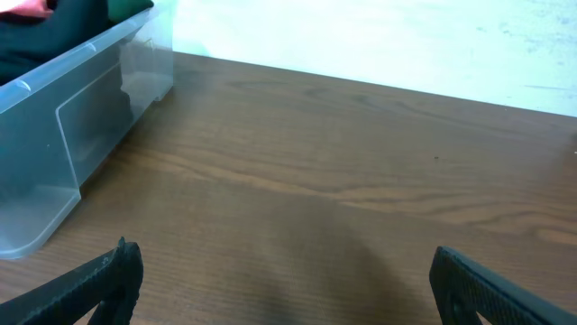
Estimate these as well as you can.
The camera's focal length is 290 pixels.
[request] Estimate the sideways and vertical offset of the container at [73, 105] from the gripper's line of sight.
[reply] 192 mm left and 9 mm up to line up with the container.
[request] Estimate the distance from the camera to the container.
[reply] 260 mm, roughly.
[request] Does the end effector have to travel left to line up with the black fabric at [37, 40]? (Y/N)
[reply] Y.
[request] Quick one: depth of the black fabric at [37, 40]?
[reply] Estimated at 237 mm.
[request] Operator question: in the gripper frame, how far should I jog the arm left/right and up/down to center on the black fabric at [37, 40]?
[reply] Aligning the claw with the black fabric at [37, 40] in the tool frame takes 205 mm left and 63 mm up.
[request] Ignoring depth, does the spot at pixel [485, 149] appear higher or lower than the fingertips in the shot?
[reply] In the shot, the spot at pixel [485, 149] appears higher than the fingertips.
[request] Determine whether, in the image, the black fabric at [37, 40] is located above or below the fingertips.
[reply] In the image, the black fabric at [37, 40] is above the fingertips.
